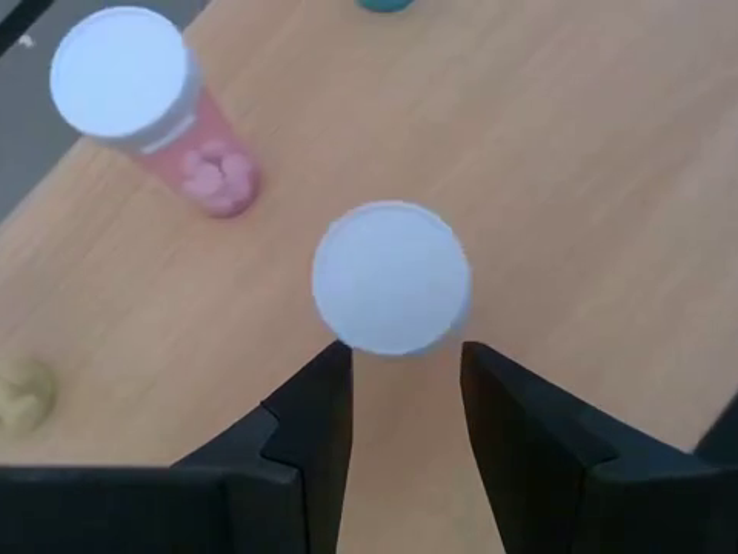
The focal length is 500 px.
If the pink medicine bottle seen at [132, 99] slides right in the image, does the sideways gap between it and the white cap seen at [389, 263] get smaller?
yes
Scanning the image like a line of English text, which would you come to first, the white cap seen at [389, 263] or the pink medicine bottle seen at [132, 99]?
the pink medicine bottle
